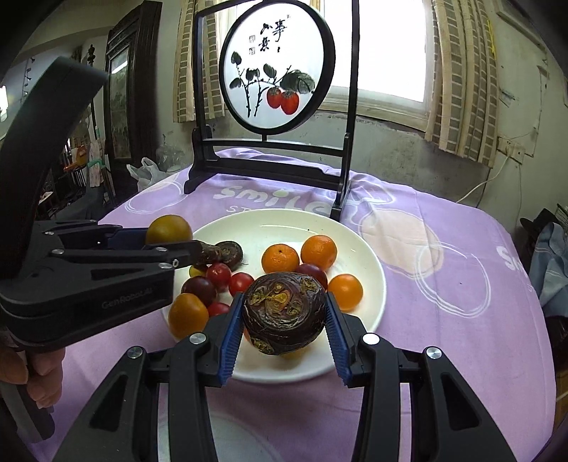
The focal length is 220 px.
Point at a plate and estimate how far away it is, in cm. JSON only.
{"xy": [261, 228], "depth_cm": 33.1}
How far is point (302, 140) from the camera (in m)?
1.005
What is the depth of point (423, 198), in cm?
42.0
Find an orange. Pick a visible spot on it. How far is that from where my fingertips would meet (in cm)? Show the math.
Where the fingertips would meet: pixel (287, 302), depth ≈ 12.9 cm
Orange: pixel (318, 251), depth ≈ 25.0 cm
Forward = object depth − fingertip depth = 25.0 − 12.9 = 12.1 cm
Right of the fingertips ≈ 3.7 cm
Down from the fingertips ≈ -2.6 cm
Distance = √(forward² + right² + down²) = √(12.1² + 3.7² + (-2.6)²) = 12.9 cm
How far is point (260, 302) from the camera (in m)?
0.105
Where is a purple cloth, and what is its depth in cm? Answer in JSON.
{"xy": [460, 292], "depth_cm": 23.0}
